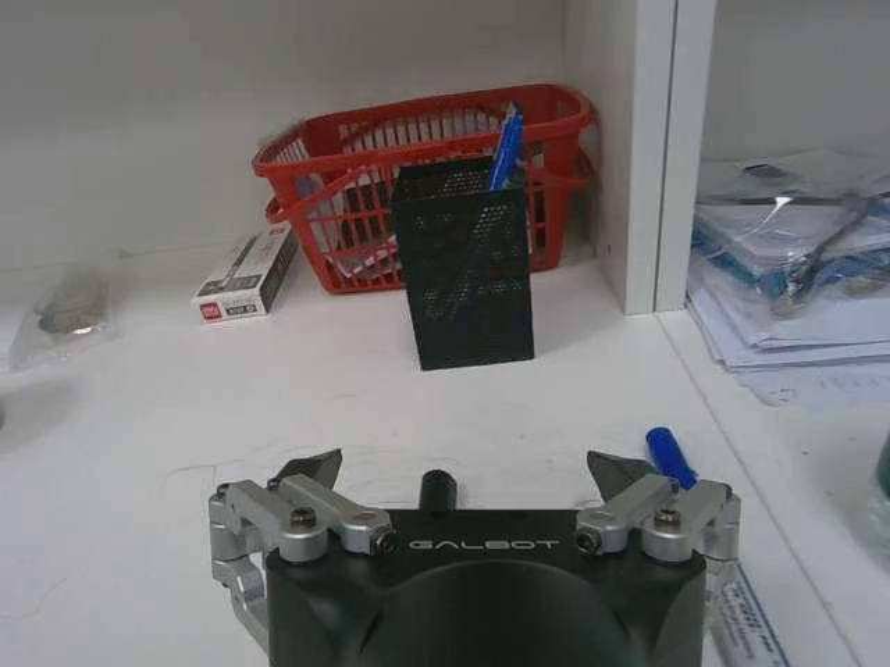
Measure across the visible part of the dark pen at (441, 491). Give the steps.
True size ≈ 1.7 cm
Opposite edges: (420, 491), (456, 491)
Size in the image = 456 - 420 = 36 px
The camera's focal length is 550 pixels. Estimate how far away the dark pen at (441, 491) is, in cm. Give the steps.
Distance from the camera = focal length · true size / size in the image = 550 · 1.7 / 36 = 26.0 cm
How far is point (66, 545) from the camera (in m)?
0.27
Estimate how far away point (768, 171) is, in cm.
44.9
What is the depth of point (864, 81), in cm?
49.5
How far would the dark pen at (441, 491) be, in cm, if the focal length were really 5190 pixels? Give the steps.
Distance from the camera = focal length · true size / size in the image = 5190 · 1.7 / 36 = 245.1 cm
